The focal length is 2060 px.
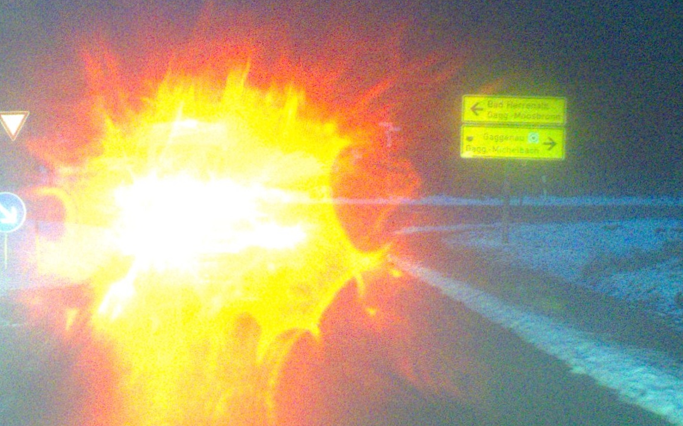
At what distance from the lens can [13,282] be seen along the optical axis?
100ft

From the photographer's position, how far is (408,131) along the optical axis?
44026 mm

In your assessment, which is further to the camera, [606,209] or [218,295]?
[606,209]

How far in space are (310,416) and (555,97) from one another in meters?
30.2

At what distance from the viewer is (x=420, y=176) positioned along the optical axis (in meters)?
44.0

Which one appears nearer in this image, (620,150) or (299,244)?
(299,244)

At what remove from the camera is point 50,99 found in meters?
51.9

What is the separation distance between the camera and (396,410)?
566 inches

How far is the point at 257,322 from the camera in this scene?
23.4 meters

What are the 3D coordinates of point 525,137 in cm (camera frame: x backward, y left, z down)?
(-4386, -390, -159)

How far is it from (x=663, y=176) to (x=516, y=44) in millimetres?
4150

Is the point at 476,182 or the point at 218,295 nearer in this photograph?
the point at 218,295

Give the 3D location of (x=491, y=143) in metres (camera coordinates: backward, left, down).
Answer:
(-43.94, -3.19, -1.47)

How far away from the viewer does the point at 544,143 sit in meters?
43.8

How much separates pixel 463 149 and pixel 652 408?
95.8 feet

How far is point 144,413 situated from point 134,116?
666 inches

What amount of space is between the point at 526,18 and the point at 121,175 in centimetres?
1514

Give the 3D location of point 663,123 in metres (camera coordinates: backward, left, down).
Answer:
(-43.43, -6.73, -1.86)

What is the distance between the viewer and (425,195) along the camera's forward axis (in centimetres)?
4408

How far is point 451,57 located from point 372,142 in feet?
8.06

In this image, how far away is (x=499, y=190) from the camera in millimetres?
43924
